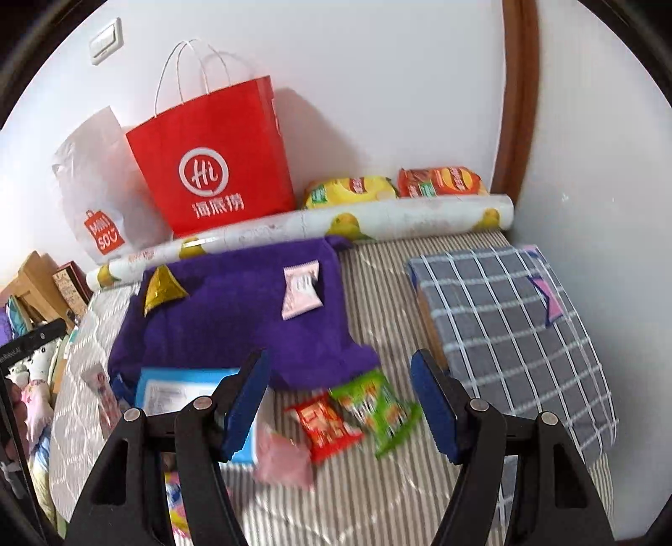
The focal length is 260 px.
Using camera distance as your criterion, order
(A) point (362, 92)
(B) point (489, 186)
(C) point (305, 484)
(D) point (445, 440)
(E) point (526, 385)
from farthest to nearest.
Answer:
(B) point (489, 186) → (A) point (362, 92) → (E) point (526, 385) → (C) point (305, 484) → (D) point (445, 440)

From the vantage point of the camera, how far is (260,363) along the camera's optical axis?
3.93 inches

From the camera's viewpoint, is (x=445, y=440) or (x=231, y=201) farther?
(x=231, y=201)

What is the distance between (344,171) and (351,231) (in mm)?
184

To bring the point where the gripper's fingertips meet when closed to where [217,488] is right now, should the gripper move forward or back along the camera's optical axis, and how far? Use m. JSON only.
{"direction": "back", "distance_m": 0.089}

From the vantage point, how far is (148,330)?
0.322 m

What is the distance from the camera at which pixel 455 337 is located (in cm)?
24.5

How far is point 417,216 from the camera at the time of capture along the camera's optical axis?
1.214ft

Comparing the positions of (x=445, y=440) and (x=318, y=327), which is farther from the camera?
(x=318, y=327)

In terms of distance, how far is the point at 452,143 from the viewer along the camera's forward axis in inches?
17.42

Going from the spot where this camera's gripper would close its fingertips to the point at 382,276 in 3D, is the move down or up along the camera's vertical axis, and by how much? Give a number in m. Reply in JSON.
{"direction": "up", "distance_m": 0.050}

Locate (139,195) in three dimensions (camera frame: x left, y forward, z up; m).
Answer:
(0.363, 0.337, 0.163)

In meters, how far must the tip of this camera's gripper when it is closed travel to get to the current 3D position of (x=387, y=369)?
0.163

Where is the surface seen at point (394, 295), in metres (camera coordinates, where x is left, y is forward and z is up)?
(-0.071, 0.343, -0.012)

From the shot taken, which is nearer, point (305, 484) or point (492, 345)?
point (305, 484)

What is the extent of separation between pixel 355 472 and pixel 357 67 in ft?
1.859

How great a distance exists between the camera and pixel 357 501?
181mm

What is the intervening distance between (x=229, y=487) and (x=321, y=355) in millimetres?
181

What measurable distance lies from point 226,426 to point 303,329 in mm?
247

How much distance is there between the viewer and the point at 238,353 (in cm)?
29.5

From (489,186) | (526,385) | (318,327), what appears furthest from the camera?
(489,186)

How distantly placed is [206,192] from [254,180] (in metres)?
0.085

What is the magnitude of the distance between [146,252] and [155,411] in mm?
298

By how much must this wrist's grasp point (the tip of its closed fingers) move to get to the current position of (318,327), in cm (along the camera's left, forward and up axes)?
(2.9, 17.4, -1.2)

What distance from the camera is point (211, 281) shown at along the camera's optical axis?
380 millimetres

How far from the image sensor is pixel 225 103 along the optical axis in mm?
253

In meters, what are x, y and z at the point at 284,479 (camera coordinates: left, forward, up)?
(0.050, 0.175, -0.167)
